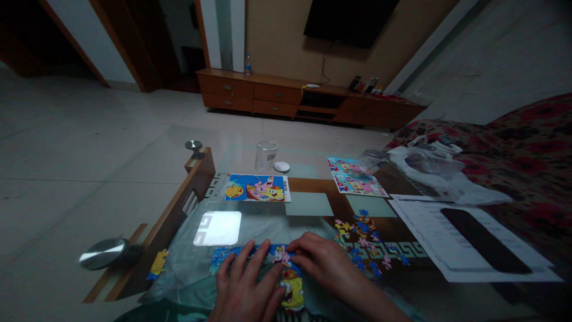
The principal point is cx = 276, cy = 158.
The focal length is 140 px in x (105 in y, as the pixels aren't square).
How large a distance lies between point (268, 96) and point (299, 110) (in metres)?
0.37

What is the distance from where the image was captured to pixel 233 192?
1.137 feet

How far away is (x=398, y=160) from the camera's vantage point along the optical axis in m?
0.54

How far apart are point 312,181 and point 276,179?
0.70 metres

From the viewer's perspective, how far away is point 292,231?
1.269 ft

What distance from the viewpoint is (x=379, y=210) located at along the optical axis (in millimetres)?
374

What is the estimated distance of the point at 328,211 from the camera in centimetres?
35.2

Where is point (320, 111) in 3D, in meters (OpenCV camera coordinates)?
(0.502, -0.709, 1.583)

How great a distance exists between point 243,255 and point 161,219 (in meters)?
0.27

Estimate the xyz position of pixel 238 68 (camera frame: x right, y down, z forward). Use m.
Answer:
(-0.385, -1.219, 1.419)

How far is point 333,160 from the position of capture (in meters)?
0.52

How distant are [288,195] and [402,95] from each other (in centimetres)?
221.9

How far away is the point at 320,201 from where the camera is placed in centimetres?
36.6

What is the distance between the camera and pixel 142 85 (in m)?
1.62

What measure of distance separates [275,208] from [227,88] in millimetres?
1424

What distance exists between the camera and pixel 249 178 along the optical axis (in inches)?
15.44

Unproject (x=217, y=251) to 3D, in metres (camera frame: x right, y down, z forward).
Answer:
(-0.105, 0.217, 0.248)

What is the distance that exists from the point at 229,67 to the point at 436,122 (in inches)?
71.41

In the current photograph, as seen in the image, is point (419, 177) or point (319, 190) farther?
point (319, 190)
